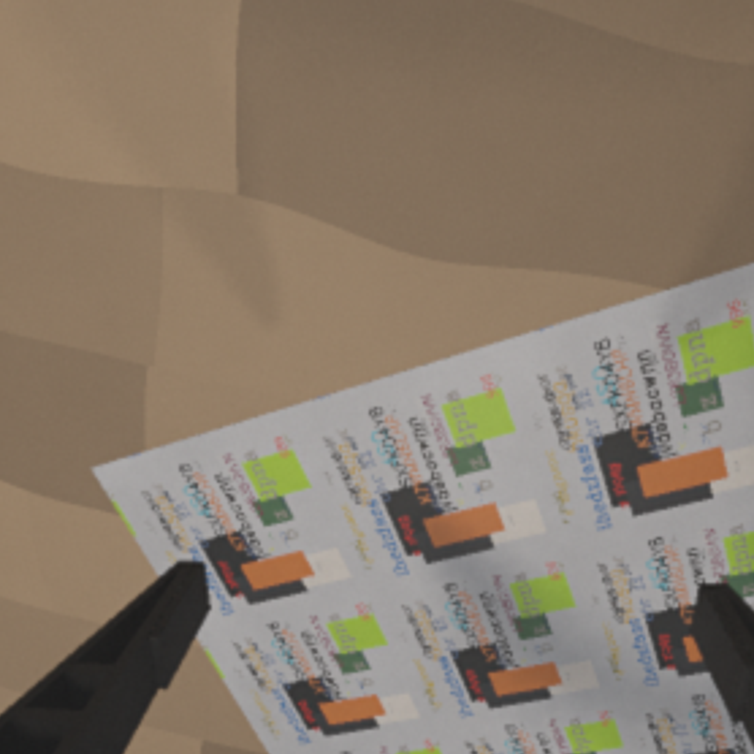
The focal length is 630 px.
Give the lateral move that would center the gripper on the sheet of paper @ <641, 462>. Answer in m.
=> Probably 0.059 m right.
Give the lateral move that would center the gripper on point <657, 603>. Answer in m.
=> Probably 0.071 m right.
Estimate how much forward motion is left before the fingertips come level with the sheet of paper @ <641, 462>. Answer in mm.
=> 75 mm in the pointing direction.
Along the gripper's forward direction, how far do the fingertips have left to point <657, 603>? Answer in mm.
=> Point <657, 603> is 76 mm ahead.
